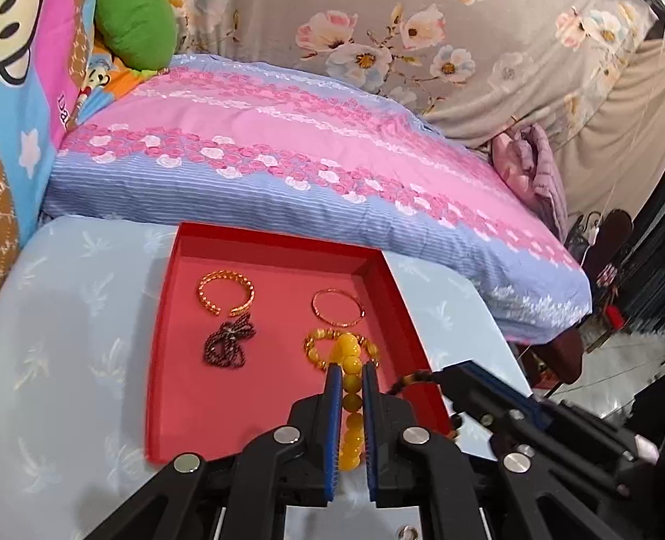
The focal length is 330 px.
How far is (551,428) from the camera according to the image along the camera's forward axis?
12.4 cm

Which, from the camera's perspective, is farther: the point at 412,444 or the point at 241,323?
the point at 241,323

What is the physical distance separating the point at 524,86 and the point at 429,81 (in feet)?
1.241

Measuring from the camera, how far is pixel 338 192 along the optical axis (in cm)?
50.2

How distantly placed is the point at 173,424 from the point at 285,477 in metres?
0.202

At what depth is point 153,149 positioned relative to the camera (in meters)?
0.415

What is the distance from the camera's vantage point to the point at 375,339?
354mm

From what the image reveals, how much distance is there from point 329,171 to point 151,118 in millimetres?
347

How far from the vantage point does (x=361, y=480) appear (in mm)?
233

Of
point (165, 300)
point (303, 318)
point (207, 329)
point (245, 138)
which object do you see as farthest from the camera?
point (245, 138)

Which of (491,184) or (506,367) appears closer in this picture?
(506,367)

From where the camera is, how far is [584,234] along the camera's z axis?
1.176 metres

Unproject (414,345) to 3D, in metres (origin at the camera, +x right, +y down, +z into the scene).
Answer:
(0.081, 0.074, 0.310)

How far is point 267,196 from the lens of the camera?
0.434 m

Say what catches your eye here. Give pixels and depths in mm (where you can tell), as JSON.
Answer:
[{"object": "red tray", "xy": [165, 367], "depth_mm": 248}, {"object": "yellow bracelet", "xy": [351, 410]}, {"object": "amber bracelet", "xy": [317, 348]}, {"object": "dark chain", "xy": [230, 344]}, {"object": "table", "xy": [58, 420]}, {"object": "gold cuff", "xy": [226, 294], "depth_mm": 330}]

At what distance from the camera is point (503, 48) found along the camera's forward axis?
880 mm

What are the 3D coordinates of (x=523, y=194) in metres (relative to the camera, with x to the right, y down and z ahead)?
(0.663, -0.275, 0.987)

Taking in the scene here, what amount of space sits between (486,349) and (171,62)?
104.9 centimetres
